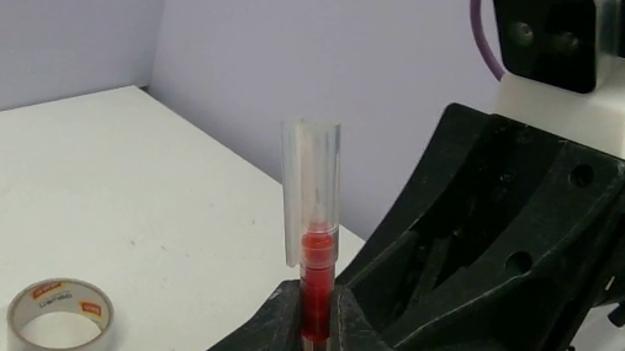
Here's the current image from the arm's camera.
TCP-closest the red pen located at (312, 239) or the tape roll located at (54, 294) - the red pen
